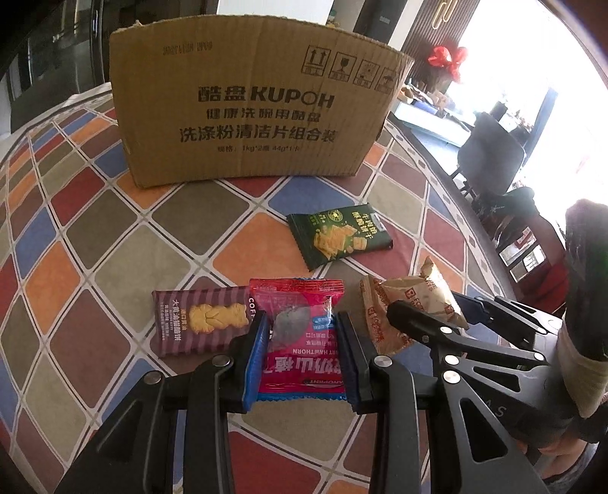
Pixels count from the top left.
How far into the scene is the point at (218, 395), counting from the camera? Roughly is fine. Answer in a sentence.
Looking through the camera, the point at (218, 395) is about 6 centimeters away.

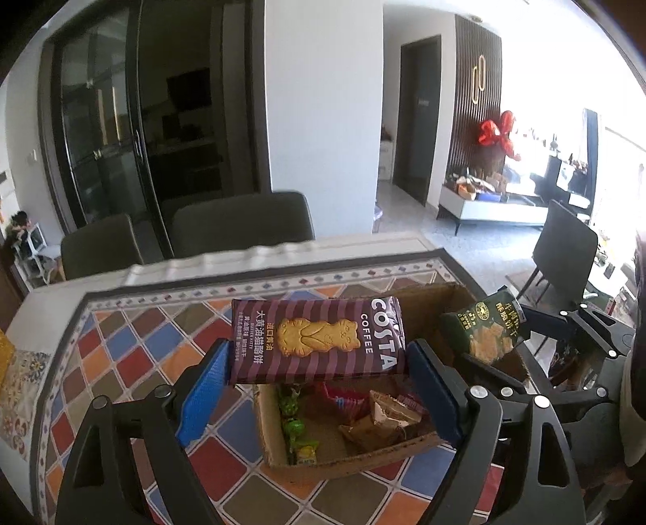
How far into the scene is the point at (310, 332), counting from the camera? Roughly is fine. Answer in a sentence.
Looking through the camera, the point at (310, 332) is about 11 centimeters away.

